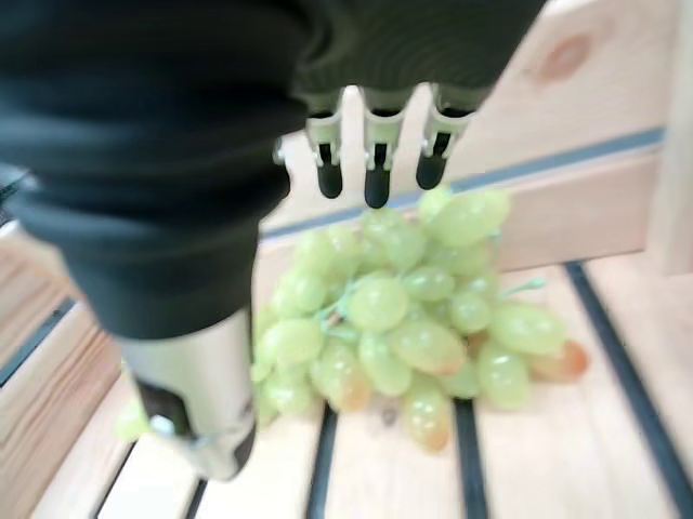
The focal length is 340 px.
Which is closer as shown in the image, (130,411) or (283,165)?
(283,165)

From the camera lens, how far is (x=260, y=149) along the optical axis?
0.053 meters

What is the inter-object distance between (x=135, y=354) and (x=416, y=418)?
0.443 feet

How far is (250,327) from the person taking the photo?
76 mm

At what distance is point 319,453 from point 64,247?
0.177m

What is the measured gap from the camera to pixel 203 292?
0.197 ft

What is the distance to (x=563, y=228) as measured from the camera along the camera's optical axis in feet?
0.670

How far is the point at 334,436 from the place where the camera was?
19.3cm

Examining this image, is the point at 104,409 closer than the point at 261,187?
No

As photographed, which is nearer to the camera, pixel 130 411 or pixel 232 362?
pixel 232 362

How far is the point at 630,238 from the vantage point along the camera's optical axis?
0.195 m

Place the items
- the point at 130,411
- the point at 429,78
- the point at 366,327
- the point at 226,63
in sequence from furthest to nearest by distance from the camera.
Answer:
the point at 130,411 > the point at 366,327 > the point at 429,78 > the point at 226,63

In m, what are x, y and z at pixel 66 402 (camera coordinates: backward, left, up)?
(-0.292, 0.225, -0.109)

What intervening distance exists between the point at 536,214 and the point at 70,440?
39.3cm

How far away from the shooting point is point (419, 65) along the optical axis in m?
0.066

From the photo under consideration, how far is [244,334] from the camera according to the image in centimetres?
7.3

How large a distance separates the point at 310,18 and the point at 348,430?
0.621ft

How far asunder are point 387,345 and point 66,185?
0.138 m

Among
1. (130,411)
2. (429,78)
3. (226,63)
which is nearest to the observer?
(226,63)

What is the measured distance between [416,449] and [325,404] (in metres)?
0.061

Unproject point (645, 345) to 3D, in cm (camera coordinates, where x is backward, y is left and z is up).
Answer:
(-16.3, -15.2, -3.4)

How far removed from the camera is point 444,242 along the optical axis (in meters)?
0.167

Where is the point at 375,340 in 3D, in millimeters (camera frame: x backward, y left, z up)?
(-163, -22, -31)
